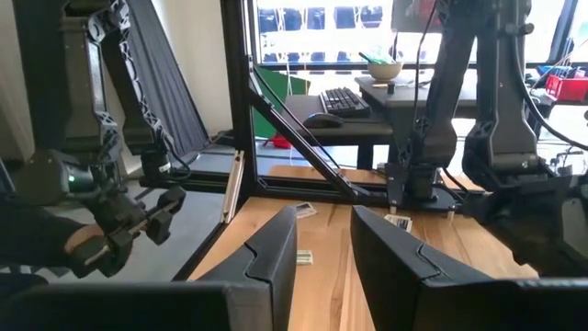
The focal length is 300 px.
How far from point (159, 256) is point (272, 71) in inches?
128.85

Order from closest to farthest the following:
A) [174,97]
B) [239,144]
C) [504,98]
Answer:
[504,98] → [239,144] → [174,97]

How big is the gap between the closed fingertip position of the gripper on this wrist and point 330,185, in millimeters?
565

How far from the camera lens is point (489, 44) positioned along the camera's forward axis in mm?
357

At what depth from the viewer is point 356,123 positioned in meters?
0.970

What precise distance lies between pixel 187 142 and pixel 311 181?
268.2 cm

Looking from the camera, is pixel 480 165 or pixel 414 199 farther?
pixel 414 199

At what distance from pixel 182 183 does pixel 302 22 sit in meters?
3.166

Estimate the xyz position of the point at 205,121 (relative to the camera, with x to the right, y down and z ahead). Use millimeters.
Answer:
(-1058, -494, 3353)

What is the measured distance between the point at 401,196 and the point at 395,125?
0.375 m

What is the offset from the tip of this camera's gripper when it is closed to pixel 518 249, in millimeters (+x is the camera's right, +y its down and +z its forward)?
(237, 76, 222)

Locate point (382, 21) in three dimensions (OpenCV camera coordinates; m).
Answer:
(0.916, -1.572, 3.225)

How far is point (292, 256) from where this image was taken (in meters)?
0.088

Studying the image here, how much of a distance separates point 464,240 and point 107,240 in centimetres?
54.0

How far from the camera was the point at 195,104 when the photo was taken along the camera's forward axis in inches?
129.33

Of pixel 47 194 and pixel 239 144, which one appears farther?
pixel 239 144

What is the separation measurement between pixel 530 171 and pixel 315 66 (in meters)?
3.398

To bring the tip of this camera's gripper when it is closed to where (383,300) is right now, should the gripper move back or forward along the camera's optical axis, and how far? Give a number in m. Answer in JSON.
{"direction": "back", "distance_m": 0.033}

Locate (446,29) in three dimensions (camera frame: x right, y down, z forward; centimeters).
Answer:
(22.2, -20.3, 44.0)

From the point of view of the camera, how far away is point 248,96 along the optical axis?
58.7 centimetres

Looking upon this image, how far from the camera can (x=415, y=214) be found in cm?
58.6

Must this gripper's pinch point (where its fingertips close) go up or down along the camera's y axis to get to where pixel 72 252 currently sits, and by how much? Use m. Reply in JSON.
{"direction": "down", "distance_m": 0.081}

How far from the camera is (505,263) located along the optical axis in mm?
452

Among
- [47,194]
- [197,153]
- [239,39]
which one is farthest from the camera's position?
[197,153]

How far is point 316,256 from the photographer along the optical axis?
0.481 meters

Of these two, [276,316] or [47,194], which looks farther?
[47,194]

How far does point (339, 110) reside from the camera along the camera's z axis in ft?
3.425
